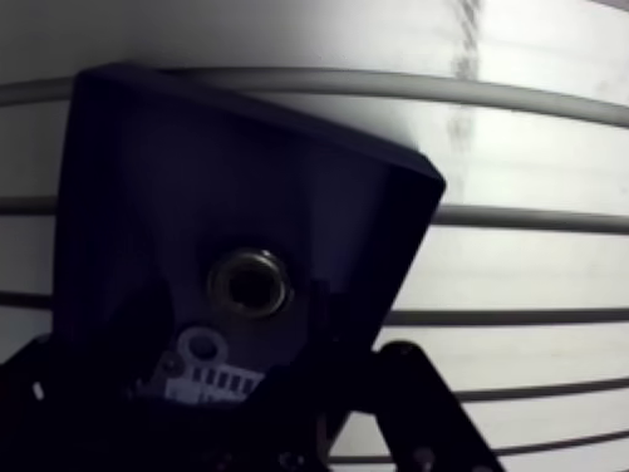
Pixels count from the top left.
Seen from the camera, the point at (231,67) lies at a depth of 16cm.
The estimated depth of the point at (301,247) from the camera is 19cm.
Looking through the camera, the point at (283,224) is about 18cm away.
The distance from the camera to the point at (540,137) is 17cm.
